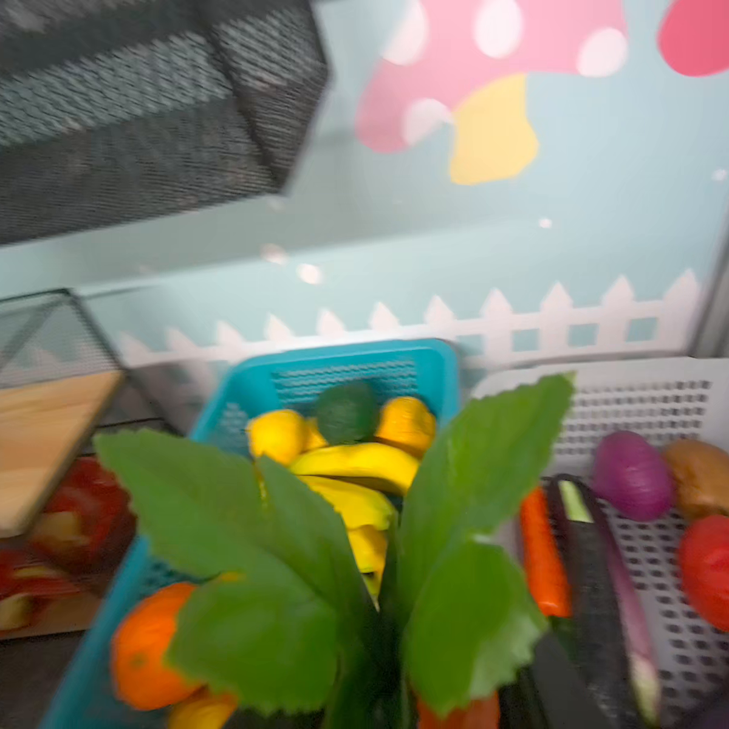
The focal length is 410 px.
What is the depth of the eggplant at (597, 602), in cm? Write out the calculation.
Physical size ≈ 3.2 cm
Edge pixels: (572, 608), (616, 598)
Size in pixels = sqrt((616 - 572)^2 + (608 - 598)^2) = 45 px
Depth = focal length * physical size / size in pixels = 410 * 3.2 / 45 = 29.2 cm
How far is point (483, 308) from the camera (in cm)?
42.7
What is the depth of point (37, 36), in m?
0.264
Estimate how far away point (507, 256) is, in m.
0.388
